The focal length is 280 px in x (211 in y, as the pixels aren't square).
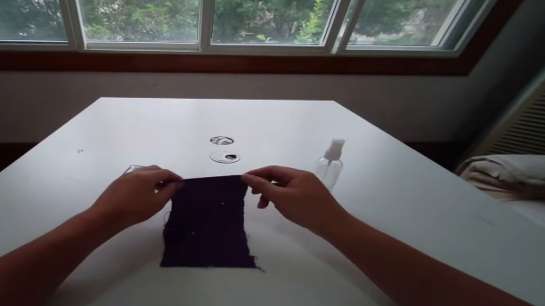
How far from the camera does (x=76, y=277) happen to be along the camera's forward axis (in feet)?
0.90

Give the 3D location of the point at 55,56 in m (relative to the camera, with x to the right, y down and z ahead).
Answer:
(-1.224, -0.751, 1.319)

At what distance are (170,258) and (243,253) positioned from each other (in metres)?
0.10

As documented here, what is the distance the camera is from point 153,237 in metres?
0.36

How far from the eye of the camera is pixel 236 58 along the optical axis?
5.336 feet

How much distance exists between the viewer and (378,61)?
1.96m

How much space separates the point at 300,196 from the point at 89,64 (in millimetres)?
1778

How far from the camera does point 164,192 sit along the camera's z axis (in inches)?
13.81

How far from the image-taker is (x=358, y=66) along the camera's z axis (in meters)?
1.97

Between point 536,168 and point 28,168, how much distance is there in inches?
69.02

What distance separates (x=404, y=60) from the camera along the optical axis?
6.556 ft

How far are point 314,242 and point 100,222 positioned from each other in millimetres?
287

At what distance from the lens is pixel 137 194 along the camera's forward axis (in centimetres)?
30.5

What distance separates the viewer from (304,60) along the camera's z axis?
1734mm

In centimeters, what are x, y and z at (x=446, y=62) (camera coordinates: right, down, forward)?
(100.3, -73.6, 213.9)

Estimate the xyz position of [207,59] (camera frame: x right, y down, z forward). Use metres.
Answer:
(-0.373, -0.720, 1.576)

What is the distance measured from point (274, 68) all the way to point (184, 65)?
56.2 cm
